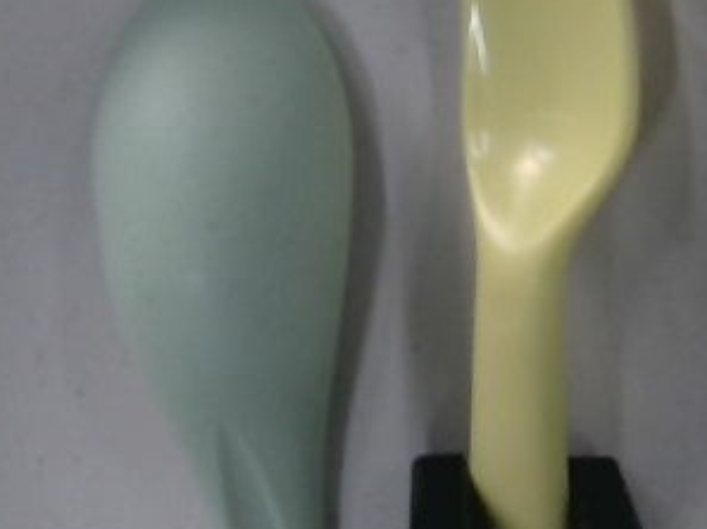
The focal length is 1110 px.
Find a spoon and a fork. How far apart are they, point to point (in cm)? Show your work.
Spoon: at (224, 148), depth ≈ 14.5 cm
Fork: at (548, 8), depth ≈ 14.1 cm
Difference in the image plane ≈ 4.6 cm
Depth difference = 14.5 − 14.1 = 0.4 cm
Distance = √(difference in the image plane² + depth difference²) = √(4.6² + 0.4²) = 4.6 cm
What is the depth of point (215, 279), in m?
0.149
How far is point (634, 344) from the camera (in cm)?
15.3
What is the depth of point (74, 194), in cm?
15.9
